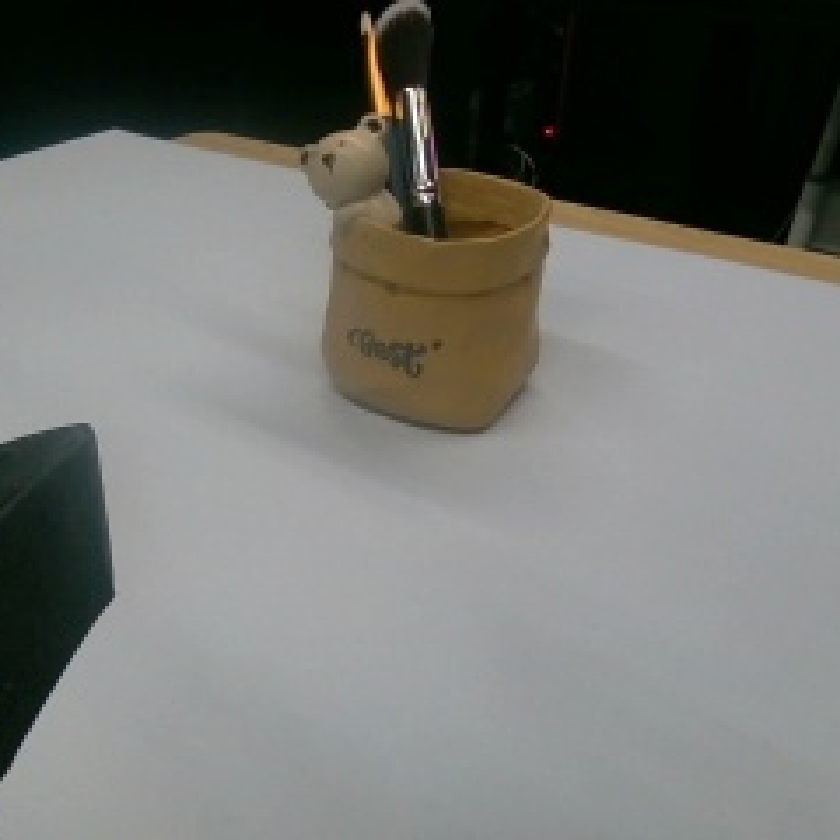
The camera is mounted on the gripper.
Depth to the little tan holder, please. Use centimetres. A rough figure will do. roughly 25 cm
need width of the little tan holder
Use centimetres. A rough figure will do. roughly 7 cm
